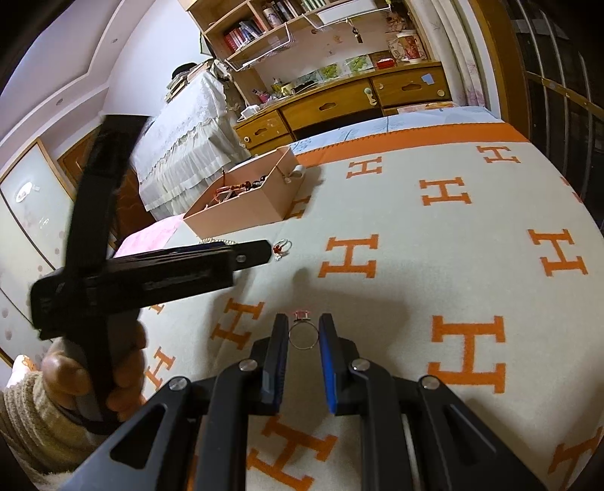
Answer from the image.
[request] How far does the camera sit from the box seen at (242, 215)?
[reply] It's roughly 27.7 cm from the lens.
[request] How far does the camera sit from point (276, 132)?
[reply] It's roughly 113.0 cm from the lens.
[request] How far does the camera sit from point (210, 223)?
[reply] It's roughly 30.7 cm from the lens.
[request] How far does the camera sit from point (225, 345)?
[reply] It's roughly 17.4 cm from the lens.
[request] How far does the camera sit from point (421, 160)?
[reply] It's roughly 22.5 cm from the lens.
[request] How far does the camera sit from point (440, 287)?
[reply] It's roughly 12.6 cm from the lens.
